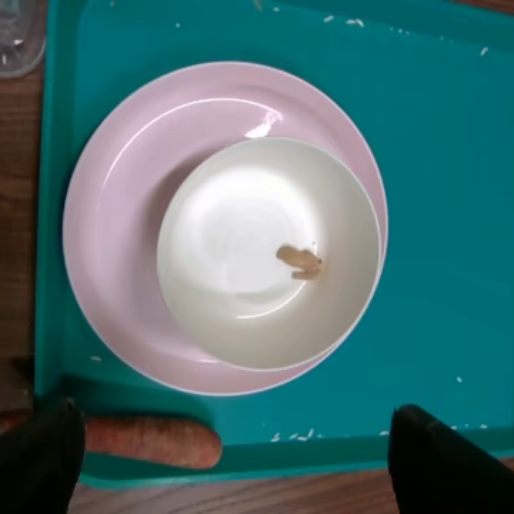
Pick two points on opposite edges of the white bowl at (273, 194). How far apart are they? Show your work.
Physical span ≈ 12.1 cm
Edge pixels: (217, 358), (321, 149)
Apparent span = √((321 − 217)² + (358 − 149)²) = 233 px
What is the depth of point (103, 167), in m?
0.242
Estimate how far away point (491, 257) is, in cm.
33.2
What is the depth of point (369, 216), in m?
0.249
